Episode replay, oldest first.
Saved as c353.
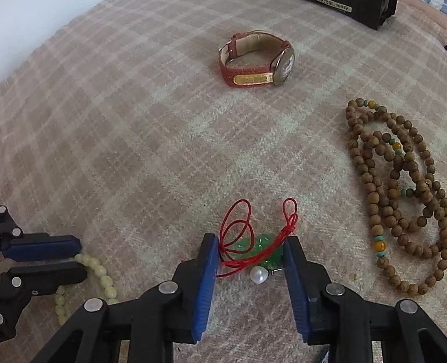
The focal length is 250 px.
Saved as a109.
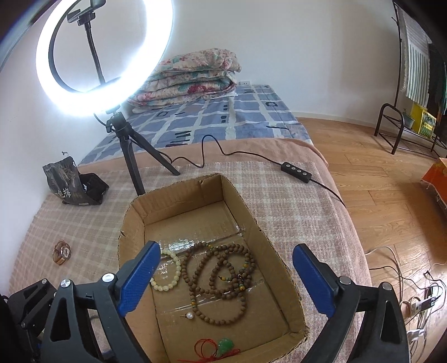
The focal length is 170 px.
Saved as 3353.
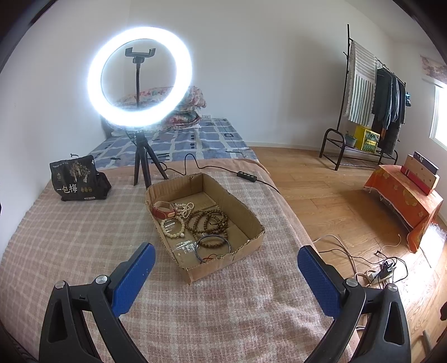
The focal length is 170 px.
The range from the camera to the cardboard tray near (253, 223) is 34 cm.
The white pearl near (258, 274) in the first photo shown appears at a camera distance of 12 cm.
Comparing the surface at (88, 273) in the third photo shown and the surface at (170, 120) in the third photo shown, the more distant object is the surface at (170, 120) in the third photo shown.
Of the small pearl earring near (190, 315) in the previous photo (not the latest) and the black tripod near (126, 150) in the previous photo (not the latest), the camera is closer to the small pearl earring.
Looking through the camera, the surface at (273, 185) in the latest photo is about 59 cm away.
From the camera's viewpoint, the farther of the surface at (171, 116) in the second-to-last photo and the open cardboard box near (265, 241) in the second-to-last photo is the surface at (171, 116) in the second-to-last photo.
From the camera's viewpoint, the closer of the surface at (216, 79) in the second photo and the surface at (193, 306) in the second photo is the surface at (193, 306) in the second photo.
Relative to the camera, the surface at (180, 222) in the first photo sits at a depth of 14 cm.
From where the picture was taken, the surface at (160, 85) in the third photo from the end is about 19 cm away.
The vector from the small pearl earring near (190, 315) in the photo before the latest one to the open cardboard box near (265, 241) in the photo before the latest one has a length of 13 cm.
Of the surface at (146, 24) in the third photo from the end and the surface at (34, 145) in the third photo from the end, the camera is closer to the surface at (34, 145) in the third photo from the end.
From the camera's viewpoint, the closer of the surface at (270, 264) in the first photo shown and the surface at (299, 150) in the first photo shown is the surface at (270, 264) in the first photo shown.
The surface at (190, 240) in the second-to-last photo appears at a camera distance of 26 cm.
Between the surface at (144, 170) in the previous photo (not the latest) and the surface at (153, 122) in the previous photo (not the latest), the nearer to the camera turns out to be the surface at (144, 170) in the previous photo (not the latest).
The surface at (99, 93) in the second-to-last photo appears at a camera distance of 18 cm.
